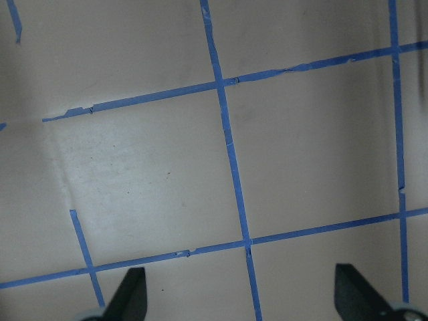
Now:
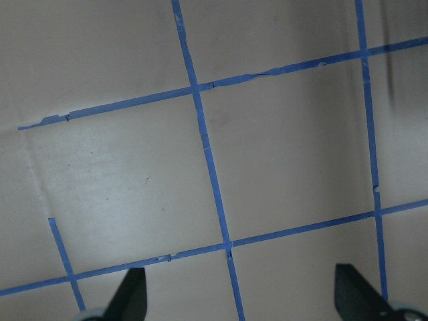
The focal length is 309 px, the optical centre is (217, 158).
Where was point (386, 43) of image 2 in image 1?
[419, 39]
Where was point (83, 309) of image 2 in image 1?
[101, 301]
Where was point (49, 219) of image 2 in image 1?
[71, 211]
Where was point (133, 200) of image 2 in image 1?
[154, 194]
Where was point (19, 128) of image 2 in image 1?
[43, 120]
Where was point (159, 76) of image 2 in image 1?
[184, 70]
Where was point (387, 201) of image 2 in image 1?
[413, 203]
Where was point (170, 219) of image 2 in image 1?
[190, 215]
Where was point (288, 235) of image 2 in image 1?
[309, 235]
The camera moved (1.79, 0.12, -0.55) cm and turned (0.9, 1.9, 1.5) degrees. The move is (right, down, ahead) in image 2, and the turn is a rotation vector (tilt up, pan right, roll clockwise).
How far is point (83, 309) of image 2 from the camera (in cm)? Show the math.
Match in image 1: (101, 301)
Lens distortion: small
Without the rotation = (101, 301) rotated by (-0.9, -1.9, -1.5) degrees = (92, 312)
Shift in x = 92 - 83 = 9 px, too small to triangulate
Depth by eye: about 49.1 cm
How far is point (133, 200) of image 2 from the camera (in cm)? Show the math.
Match in image 1: (154, 194)
Lens distortion: small
Without the rotation = (154, 194) rotated by (-0.9, -1.9, -1.5) degrees = (144, 201)
Shift in x = 144 - 133 = 11 px
Pixels from centre = 144 - 217 = -73 px
Depth = (focal length * move right - pixels from centre * move ahead) / shift = (309 * 1.79 - (-73) * (-0.55)) / 11 = (553.11 - 40.15) / 11 = 512.96 / 11 = 46.6 cm
